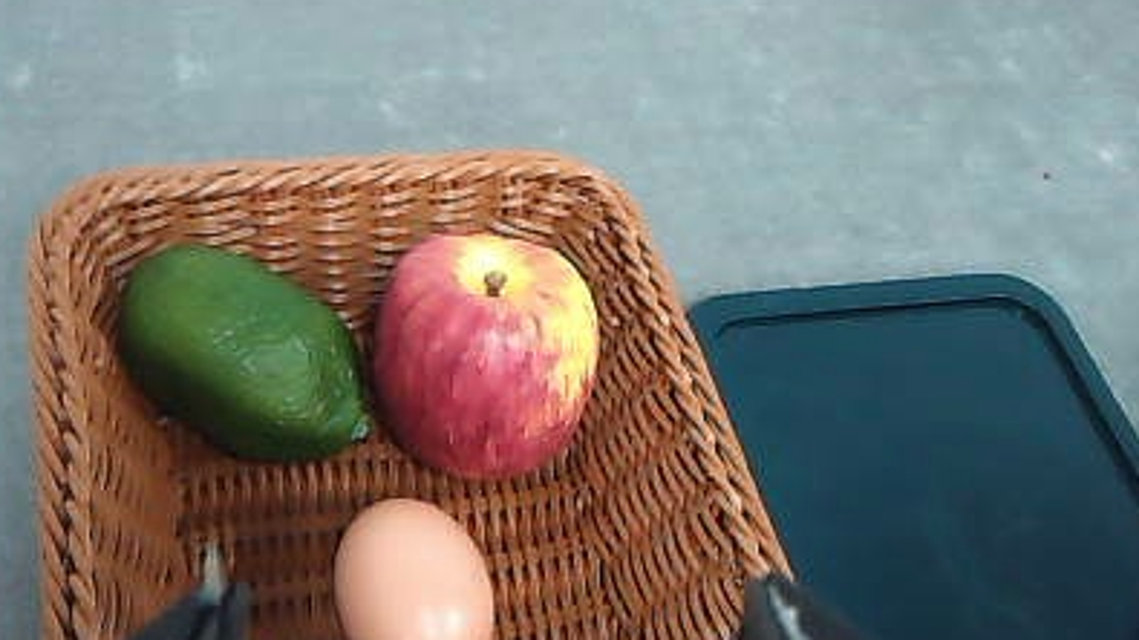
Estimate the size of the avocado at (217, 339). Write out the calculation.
Real size ~ 8.5 cm
Edges: (128, 283), (367, 434)
Apparent size = sqrt((367 - 128)**2 + (434 - 283)**2) = 283 px
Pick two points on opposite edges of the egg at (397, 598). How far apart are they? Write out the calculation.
Real size ~ 4.4 cm
Edges: (335, 598), (491, 598)
Apparent size = 491 - 335 = 156 px
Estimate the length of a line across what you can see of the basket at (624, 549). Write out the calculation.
Real size ~ 19.8 cm
Edges: (40, 533), (761, 508)
Apparent size = sqrt((761 - 40)**2 + (533 - 508)**2) = 721 px
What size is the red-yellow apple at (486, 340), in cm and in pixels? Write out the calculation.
Real size ~ 7.4 cm
Edges: (460, 474), (507, 239)
Apparent size = sqrt((507 - 460)**2 + (474 - 239)**2) = 240 px
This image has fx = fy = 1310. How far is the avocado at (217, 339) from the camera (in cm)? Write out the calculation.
Distance = focal length * real size / apparent size = 1310 * 8.5 / 283 = 39.3 cm
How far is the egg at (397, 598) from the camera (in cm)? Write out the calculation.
Distance = focal length * real size / apparent size = 1310 * 4.4 / 156 = 36.9 cm
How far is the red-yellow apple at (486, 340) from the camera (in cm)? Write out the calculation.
Distance = focal length * real size / apparent size = 1310 * 7.4 / 240 = 40.4 cm
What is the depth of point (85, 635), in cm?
32.0
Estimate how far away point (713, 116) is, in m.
0.579
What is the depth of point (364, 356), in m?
0.421
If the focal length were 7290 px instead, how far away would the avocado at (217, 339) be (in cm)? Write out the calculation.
Distance = focal length * real size / apparent size = 7290 * 8.5 / 283 = 219.0 cm
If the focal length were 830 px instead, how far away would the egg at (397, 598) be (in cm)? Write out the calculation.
Distance = focal length * real size / apparent size = 830 * 4.4 / 156 = 23.4 cm
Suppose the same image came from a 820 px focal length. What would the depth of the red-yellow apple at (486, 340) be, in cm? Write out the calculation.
Distance = focal length * real size / apparent size = 820 * 7.4 / 240 = 25.3 cm
